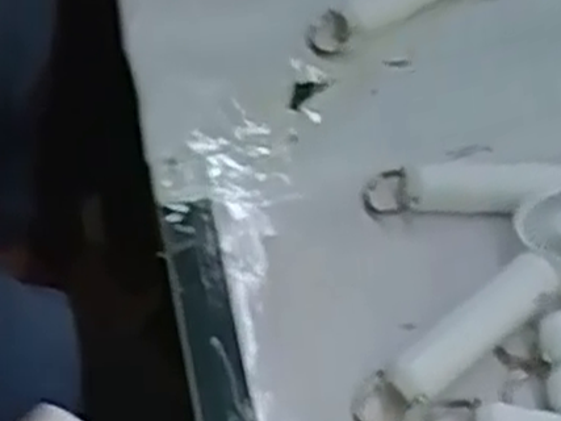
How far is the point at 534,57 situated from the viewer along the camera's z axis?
628mm

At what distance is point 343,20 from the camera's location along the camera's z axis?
59.7cm

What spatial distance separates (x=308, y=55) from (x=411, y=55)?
0.063 metres

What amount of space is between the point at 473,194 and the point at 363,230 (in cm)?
5.8

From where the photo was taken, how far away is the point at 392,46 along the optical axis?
1.977 ft

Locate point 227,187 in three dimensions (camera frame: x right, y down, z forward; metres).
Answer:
(-0.026, -0.012, 0.519)

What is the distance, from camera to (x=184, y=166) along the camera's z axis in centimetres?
52.7

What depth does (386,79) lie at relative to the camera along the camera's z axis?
58.2cm

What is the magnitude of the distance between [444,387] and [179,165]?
0.181 meters

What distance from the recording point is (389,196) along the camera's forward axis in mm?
514

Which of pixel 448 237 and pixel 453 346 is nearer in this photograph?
pixel 453 346

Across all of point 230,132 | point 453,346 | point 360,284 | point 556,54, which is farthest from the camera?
point 556,54

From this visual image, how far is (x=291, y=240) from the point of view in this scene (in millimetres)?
504

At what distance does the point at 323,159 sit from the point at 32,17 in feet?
1.194

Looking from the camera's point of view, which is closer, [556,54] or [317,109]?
[317,109]

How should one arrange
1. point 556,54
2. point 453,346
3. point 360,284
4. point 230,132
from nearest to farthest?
point 453,346 → point 360,284 → point 230,132 → point 556,54

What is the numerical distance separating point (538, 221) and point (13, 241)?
63.7cm

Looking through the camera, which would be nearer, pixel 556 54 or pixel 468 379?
pixel 468 379

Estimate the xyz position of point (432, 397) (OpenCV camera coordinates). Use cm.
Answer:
(6.6, 8.0, 43.4)

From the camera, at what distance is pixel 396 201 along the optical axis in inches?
20.17

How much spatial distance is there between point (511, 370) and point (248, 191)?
158mm

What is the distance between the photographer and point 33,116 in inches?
36.07

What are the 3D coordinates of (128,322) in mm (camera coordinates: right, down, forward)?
(-160, 118, 1078)
